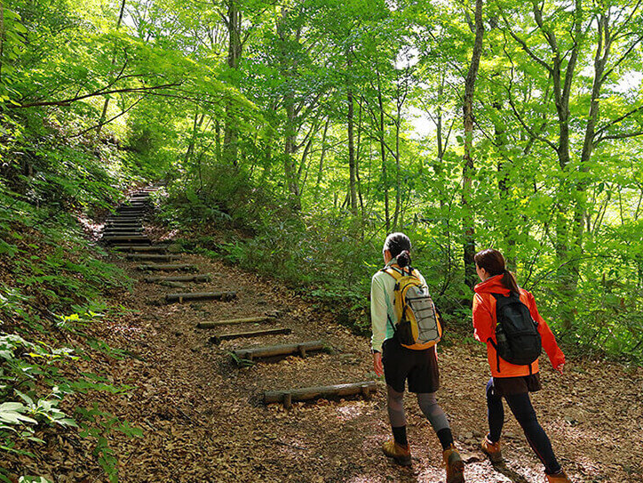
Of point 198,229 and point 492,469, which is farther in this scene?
point 198,229

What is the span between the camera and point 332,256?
9.46 metres

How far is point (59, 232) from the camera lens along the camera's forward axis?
6446 millimetres

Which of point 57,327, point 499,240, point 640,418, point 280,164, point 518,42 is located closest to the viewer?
point 57,327

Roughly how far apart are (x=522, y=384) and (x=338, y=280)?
5410 mm

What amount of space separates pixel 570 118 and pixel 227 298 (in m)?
11.6

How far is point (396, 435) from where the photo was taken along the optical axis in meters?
3.67

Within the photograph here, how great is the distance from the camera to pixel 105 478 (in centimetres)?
267

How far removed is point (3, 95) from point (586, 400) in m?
7.94

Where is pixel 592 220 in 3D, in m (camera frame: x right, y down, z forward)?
(16.03, -1.26, 22.92)

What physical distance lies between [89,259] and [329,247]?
531 cm

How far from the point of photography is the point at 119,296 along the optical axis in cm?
691

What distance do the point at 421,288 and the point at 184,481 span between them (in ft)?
8.53

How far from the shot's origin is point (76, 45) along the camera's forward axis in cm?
808

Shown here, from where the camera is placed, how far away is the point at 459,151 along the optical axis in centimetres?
1785

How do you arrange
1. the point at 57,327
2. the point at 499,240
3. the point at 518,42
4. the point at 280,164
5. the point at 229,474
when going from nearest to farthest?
1. the point at 229,474
2. the point at 57,327
3. the point at 499,240
4. the point at 518,42
5. the point at 280,164

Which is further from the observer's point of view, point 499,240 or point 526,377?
point 499,240

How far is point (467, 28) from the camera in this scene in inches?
434

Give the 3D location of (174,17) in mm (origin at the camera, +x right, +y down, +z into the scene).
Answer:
(-7597, -11547, 19237)

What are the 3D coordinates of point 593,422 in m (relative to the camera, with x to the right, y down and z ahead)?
(3.62, 2.40, 5.15)

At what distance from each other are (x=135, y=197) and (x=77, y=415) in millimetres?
15759

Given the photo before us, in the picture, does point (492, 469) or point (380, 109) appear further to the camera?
point (380, 109)

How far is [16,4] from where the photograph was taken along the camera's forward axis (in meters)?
7.75
